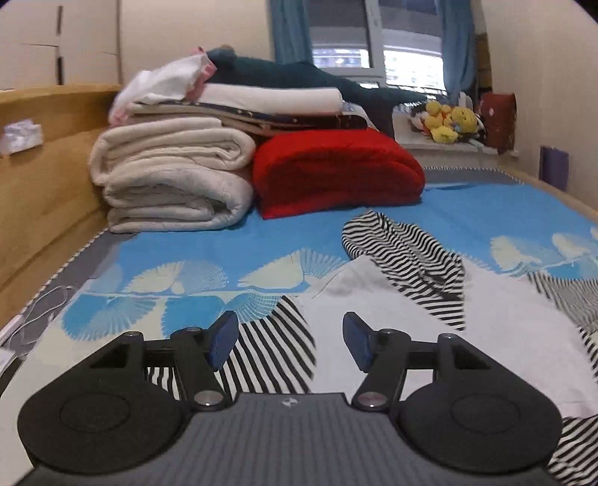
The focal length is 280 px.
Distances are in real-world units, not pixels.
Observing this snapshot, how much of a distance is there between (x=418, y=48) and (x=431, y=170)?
1341 millimetres

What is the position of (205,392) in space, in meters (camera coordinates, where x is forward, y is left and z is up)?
(0.062, 0.022, -0.036)

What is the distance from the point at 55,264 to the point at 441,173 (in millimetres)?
1645

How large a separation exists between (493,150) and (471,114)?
0.25 metres

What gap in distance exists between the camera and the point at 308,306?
1.630 ft

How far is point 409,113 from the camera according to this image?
1844 mm

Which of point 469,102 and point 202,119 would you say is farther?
point 469,102

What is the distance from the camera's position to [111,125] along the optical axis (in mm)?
790

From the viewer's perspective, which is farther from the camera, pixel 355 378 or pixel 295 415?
pixel 355 378

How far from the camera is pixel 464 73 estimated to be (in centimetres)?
144.5

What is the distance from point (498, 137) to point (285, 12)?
5.150ft

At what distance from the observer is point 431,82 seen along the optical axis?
5.874ft

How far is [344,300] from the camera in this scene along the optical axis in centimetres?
49.5

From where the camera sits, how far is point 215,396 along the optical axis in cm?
6.0

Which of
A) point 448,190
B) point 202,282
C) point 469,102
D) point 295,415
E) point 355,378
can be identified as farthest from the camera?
point 469,102

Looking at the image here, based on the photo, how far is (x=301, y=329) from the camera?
0.44 meters

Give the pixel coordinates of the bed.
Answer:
[224, 246]

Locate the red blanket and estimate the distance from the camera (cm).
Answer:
(337, 179), 83.5 cm

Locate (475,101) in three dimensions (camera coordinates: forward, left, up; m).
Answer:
(1.486, -1.322, 1.078)
